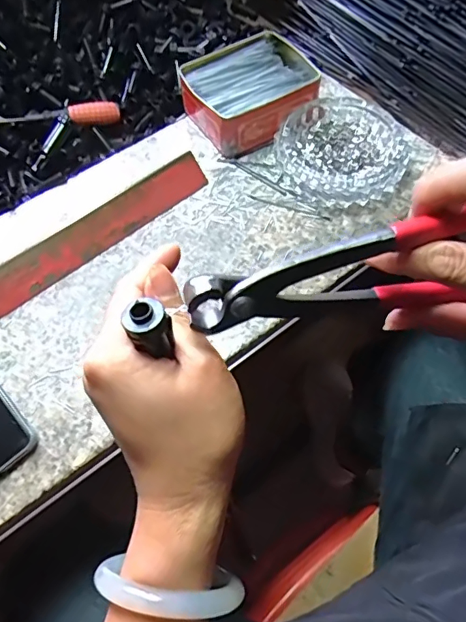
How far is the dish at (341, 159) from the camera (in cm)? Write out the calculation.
Endpoints: (275, 156), (410, 156)
Actual size ≈ 13.2 cm
Apparent size = 410 − 275 = 135 px
Focal length ≈ 490 px
Distance = focal length × actual size / apparent size = 490 × 13.2 / 135 = 47.9 cm
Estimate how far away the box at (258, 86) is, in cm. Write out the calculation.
Endpoints: (199, 129), (293, 46)
Actual size ≈ 13.2 cm
Apparent size = √((293 − 199)² + (129 − 46)²) = 125 px
Distance = focal length × actual size / apparent size = 490 × 13.2 / 125 = 51.7 cm
